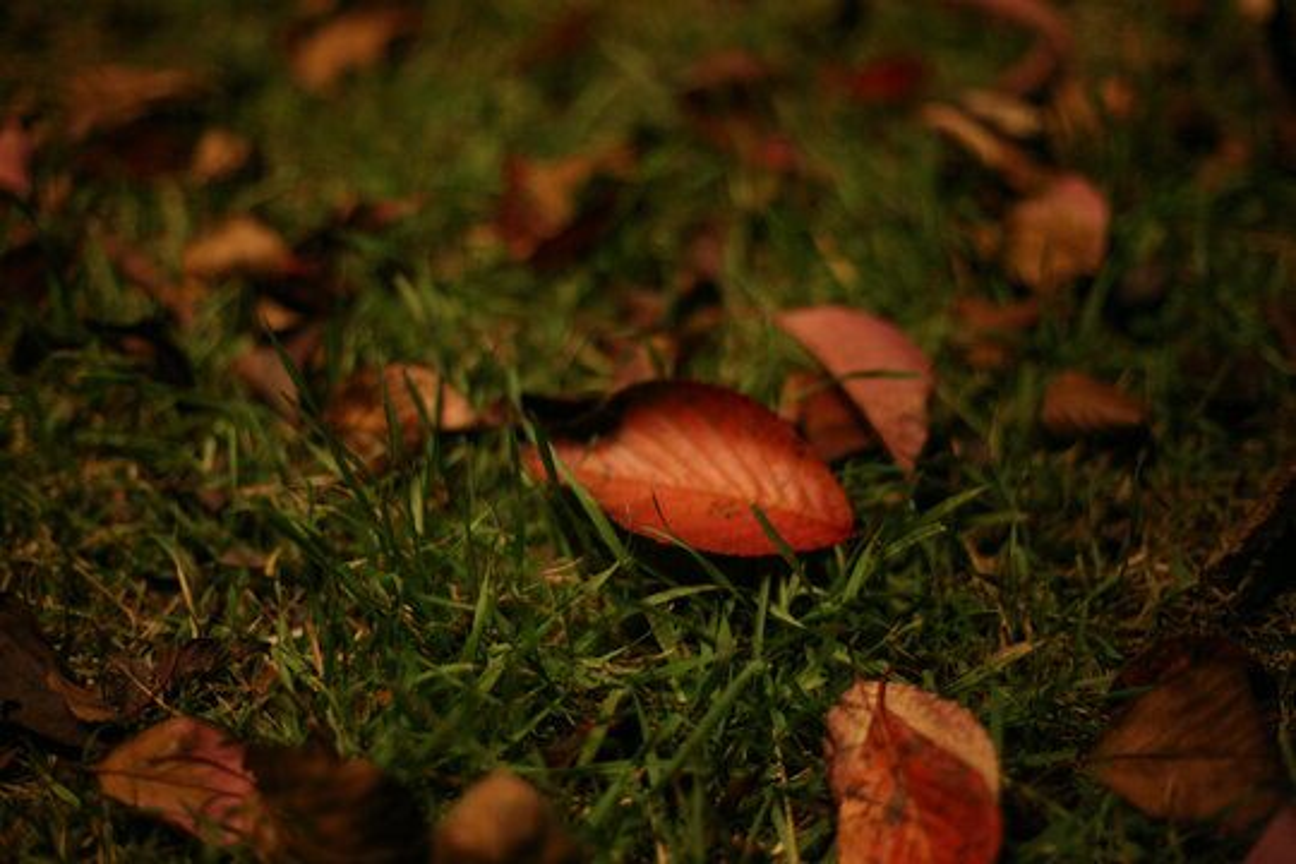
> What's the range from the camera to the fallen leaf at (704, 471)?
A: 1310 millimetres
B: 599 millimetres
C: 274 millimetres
C
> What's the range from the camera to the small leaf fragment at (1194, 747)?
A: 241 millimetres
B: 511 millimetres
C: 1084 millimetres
A
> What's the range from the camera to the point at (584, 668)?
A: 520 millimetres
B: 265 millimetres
B
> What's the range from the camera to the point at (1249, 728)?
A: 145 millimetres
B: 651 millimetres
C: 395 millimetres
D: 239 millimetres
D
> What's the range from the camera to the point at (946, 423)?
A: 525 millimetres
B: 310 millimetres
B
